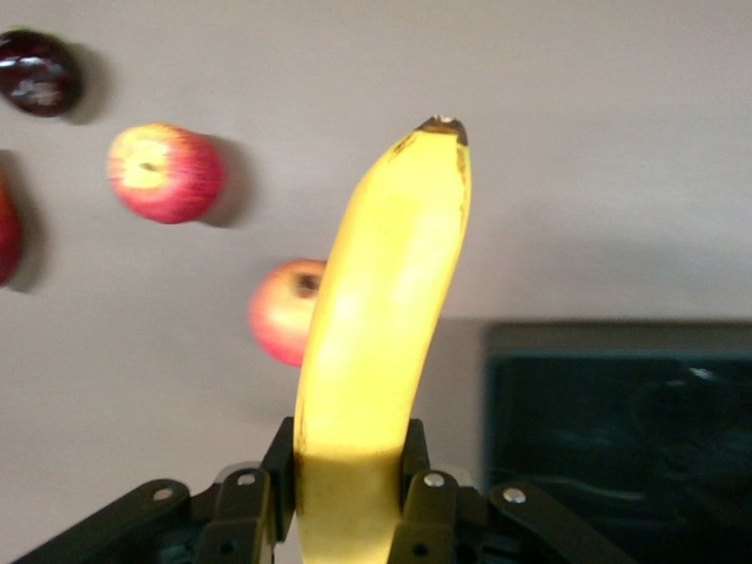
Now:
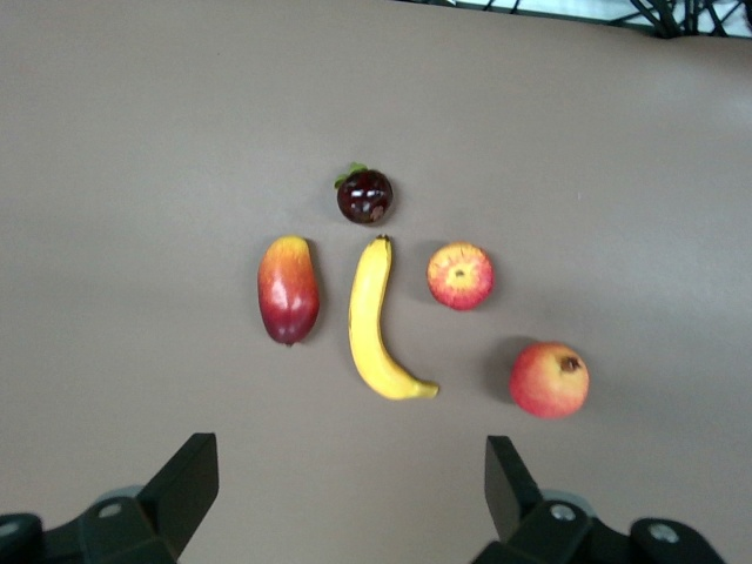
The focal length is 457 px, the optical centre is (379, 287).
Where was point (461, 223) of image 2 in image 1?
[192, 104]
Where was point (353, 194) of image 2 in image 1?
[1, 66]
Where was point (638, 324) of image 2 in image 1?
hidden
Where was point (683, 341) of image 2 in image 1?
[512, 245]
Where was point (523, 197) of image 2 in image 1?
[268, 55]
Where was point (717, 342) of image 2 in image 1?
[560, 242]
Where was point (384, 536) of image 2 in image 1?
hidden
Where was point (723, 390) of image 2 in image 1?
[573, 312]
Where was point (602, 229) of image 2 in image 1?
[382, 90]
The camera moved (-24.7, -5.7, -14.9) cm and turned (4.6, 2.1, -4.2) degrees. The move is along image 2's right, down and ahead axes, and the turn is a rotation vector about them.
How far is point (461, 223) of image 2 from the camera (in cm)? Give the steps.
In image 1: (192, 104)
Lens distortion: small
Without the rotation = (192, 104) rotated by (-4.6, -2.1, 4.2) degrees = (191, 129)
Disparity in x = 191 − 461 = -270 px
Pixels from centre = 191 − 379 = -188 px
Depth = (focal length × move right − pixels from centre × move ahead) / disparity = (457 × (-24.7) − (-188) × (-14.9)) / (-270) = (-11287.9 − 2801.2) / (-270) = -14089.1 / (-270) = 52.2 cm
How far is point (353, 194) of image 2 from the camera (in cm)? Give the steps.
In image 1: (1, 66)
Lens distortion: small
Without the rotation = (1, 66) rotated by (-4.6, -2.1, 4.2) degrees = (3, 77)
Disparity in x = 3 − 353 = -350 px
Pixels from centre = 3 − 379 = -376 px
Depth = (focal length × move right − pixels from centre × move ahead) / disparity = (457 × (-24.7) − (-376) × (-14.9)) / (-350) = (-11287.9 − 5602.4) / (-350) = -16890.3 / (-350) = 48.3 cm
